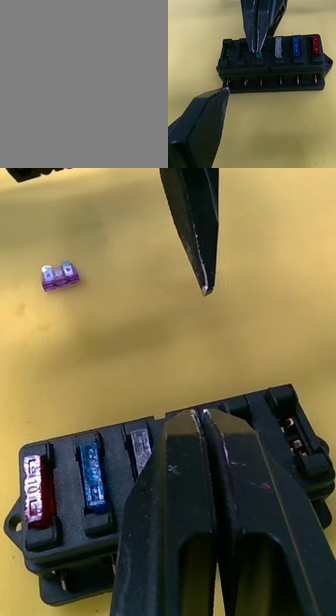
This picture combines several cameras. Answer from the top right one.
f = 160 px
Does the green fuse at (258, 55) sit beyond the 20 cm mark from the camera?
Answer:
no
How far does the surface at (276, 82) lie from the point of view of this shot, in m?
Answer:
about 0.146 m
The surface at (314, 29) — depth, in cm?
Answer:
about 17.7 cm
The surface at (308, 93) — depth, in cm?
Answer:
about 14.3 cm
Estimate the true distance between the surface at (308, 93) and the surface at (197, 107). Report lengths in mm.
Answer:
about 103 mm
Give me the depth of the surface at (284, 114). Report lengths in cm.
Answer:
about 13.9 cm
